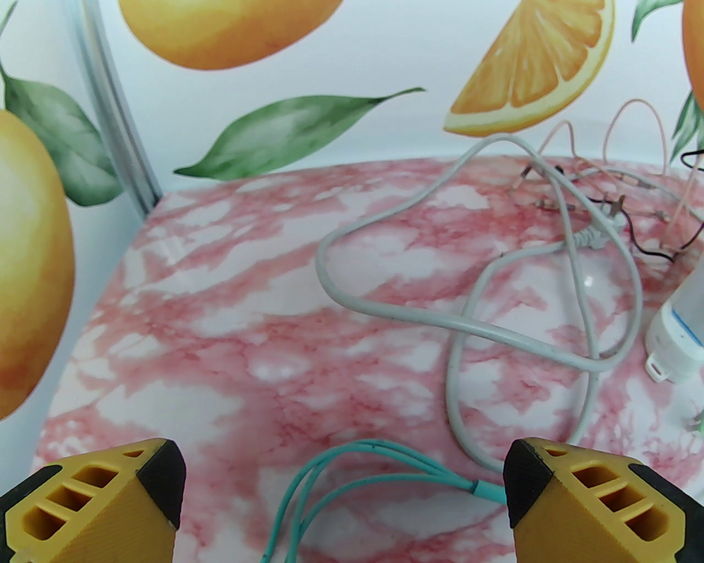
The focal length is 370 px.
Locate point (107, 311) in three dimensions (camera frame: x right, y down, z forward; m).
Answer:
(-0.205, 0.025, 0.276)

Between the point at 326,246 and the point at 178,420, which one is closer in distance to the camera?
the point at 178,420

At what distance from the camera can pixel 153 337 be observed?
24.7 cm

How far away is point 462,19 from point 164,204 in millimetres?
394

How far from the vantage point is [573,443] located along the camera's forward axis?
14.9 centimetres

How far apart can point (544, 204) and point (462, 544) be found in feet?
0.920

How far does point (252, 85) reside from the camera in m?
0.358

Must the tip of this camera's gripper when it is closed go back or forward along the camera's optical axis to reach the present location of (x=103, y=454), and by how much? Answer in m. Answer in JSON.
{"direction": "back", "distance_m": 0.021}

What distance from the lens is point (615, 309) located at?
0.201 meters

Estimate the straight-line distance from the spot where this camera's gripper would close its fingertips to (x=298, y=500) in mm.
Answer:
89

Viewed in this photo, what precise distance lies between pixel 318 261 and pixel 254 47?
0.825 feet

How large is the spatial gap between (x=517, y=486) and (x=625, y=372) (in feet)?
0.496

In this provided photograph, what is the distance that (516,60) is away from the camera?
315mm

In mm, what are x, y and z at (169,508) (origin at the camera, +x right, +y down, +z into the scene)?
(-47, 62, 78)

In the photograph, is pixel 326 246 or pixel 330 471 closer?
pixel 330 471

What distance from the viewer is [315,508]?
15.0cm

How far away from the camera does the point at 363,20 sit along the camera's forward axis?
30.4cm

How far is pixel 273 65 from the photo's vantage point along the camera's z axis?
0.342 metres

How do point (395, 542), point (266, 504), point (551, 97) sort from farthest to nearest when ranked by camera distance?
point (551, 97) → point (266, 504) → point (395, 542)

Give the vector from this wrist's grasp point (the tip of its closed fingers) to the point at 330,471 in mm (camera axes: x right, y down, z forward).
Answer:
(0, 47, 74)

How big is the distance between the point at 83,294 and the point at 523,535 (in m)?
0.427

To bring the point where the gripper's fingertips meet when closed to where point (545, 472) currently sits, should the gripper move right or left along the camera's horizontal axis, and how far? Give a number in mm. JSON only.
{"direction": "right", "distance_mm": 54}

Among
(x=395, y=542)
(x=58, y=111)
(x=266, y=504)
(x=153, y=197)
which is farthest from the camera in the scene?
(x=153, y=197)

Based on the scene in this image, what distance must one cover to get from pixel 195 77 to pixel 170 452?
401 millimetres

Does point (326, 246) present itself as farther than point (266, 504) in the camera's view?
Yes

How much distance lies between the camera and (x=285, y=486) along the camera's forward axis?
6.38 inches

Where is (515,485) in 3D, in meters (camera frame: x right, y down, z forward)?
(0.048, 0.056, 0.082)
